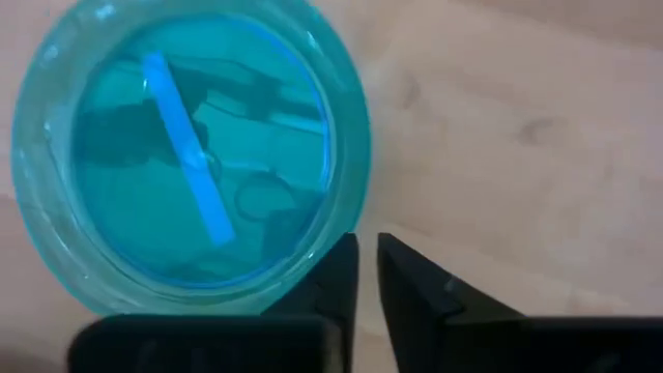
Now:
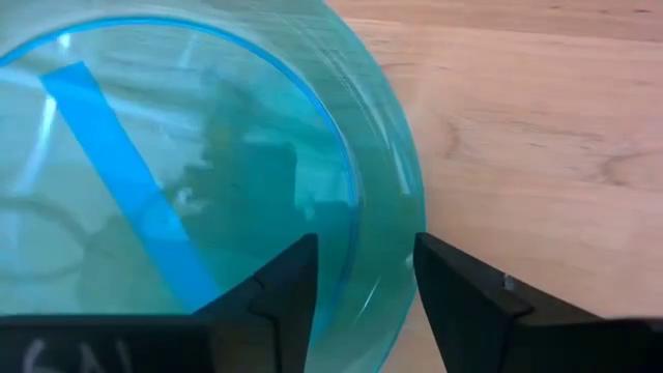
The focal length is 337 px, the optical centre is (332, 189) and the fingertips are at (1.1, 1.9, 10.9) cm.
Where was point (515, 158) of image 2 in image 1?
[457, 113]
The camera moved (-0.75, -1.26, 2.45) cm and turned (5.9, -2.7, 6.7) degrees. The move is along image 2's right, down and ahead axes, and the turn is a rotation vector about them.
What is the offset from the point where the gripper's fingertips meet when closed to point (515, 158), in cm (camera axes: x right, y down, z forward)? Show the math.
Match in image 1: (457, 113)
Lens distortion: small
Without the rotation = (457, 113) rotated by (-5.9, 2.7, -6.7) degrees = (465, 133)
Parallax in x = 465 - 515 = -50 px
Pixels from centre = 465 - 332 = 133 px
Depth = (focal length * move right - pixels from centre * move ahead) / parallax = (337 * (-0.75) - 133 * 2.45) / (-50) = (-252.75 - 325.85) / (-50) = -578.6 / (-50) = 11.6 cm
Right of the camera = (x - centre x) * depth / focal length = (515 - 332) * 11.6 / 337 = 6.3 cm
Down from the camera = (y - centre y) * depth / focal length = (158 - 189) * 11.6 / 337 = -1.1 cm
From the fingertips = (right, down, depth) - fingertips = (6.3, -1.1, 11.6) - (1.1, 1.9, 10.9) = (5.2, -3.0, 0.7) cm
Between the fingers? no
